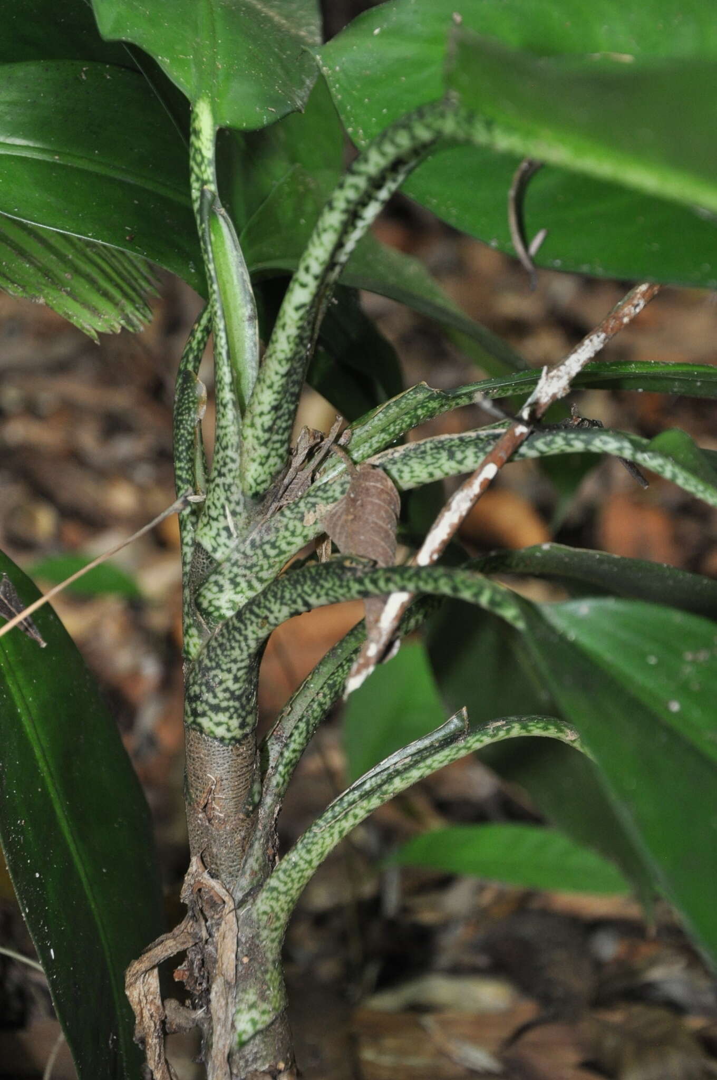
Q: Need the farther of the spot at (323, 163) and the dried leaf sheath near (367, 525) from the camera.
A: That would be the spot at (323, 163).
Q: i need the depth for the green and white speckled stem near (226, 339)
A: 46.2 cm, roughly.
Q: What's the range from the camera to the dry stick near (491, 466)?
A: The dry stick near (491, 466) sits about 43.9 cm away.
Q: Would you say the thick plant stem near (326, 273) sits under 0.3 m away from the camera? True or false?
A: False
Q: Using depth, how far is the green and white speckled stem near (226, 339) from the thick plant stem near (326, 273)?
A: 5.1 cm
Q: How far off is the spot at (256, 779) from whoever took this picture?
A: About 50.5 cm from the camera.
